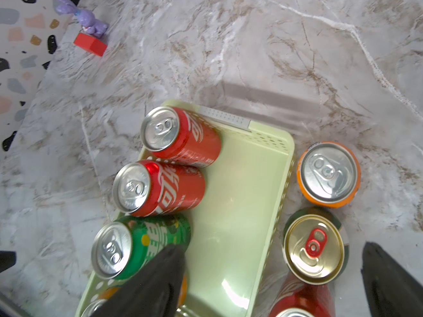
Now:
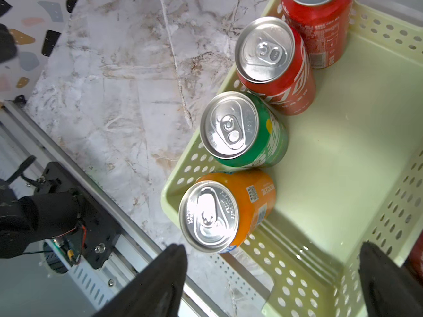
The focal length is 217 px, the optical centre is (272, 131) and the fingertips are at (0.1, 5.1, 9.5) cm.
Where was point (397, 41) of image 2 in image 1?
[249, 138]
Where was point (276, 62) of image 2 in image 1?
[140, 194]
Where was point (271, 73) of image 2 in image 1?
[138, 202]
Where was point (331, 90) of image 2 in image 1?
[217, 180]
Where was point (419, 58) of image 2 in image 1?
[266, 145]
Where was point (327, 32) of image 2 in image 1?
[184, 156]
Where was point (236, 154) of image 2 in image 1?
[118, 272]
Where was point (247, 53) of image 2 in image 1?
[122, 190]
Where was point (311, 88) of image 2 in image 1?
[193, 189]
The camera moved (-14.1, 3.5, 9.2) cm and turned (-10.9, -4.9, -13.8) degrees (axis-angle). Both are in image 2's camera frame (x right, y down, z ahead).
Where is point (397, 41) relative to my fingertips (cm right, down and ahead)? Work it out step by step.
Same point in image 1: (249, 138)
Lens distortion: small
Corrected for the turn = (249, 138) rotated by (10.9, 4.9, 13.8) degrees = (271, 93)
Shift in x = 271 - 397 = -126 px
Pixels from centre = 271 - 272 = -1 px
Depth = (focal length * move right - pixels from centre * move ahead) / shift = (217 * (-14.1) - (-1) * 9.2) / (-126) = (-3059.7 - (-9.2)) / (-126) = -3050.5 / (-126) = 24.2 cm
Right of the camera: about 14.0 cm
Down from the camera: about -9.4 cm
Offset = (right, down, depth) - fingertips = (14.0, -9.4, 24.2) - (0.1, 5.1, 9.5) = (13.9, -14.5, 14.7) cm
Would the fingertips close on that exact spot? no
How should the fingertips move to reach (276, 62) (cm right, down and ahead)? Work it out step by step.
Same point in image 1: (140, 194)
Lens distortion: small
Corrected for the turn = (140, 194) rotated by (10.9, 4.9, 13.8) degrees = (161, 121)
Shift in x = 161 - 276 = -115 px
Pixels from centre = 161 - 272 = -111 px
Depth = (focal length * move right - pixels from centre * move ahead) / shift = (217 * (-14.1) - (-111) * 9.2) / (-115) = (-3059.7 - (-1021.2)) / (-115) = -2038.5 / (-115) = 17.7 cm
Right of the camera: about 0.3 cm
Down from the camera: about -5.2 cm
Offset = (right, down, depth) - fingertips = (0.3, -5.2, 17.7) - (0.1, 5.1, 9.5) = (0.2, -10.3, 8.2) cm
Would the fingertips close on that exact spot? no
